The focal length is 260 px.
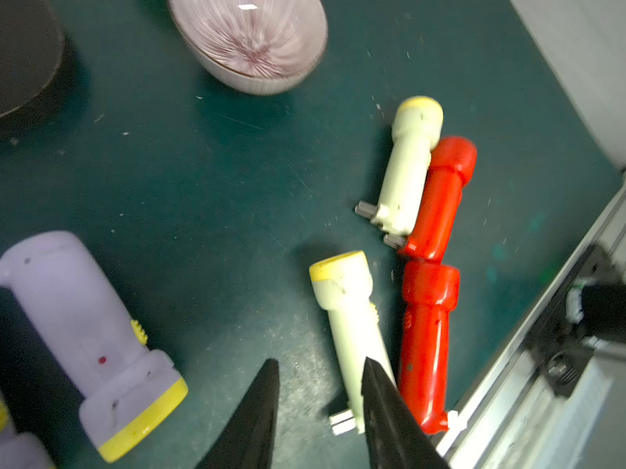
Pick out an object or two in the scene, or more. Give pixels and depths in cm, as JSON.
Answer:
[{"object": "white plug", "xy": [342, 421], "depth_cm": 20.1}]

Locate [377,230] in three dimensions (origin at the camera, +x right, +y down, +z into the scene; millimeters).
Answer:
(61, -5, 249)

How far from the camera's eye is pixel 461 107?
1.027ft

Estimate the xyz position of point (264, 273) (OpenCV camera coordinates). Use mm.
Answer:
(-39, 29, 212)

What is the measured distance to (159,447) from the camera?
0.176 meters

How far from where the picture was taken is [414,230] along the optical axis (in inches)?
9.07

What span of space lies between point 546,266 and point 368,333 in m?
0.271

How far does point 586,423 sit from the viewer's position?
0.926 feet

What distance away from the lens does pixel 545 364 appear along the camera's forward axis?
10.72 inches

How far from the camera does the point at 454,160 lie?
9.45 inches

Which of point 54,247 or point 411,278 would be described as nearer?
point 54,247

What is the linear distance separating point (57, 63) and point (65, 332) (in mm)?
162

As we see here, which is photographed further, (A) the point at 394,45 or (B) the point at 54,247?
(A) the point at 394,45

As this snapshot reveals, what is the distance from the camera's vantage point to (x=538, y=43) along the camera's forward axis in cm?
39.0

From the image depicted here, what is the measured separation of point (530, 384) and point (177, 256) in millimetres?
362

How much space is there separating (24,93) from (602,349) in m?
0.558

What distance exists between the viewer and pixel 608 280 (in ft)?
1.071

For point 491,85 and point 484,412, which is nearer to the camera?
point 484,412
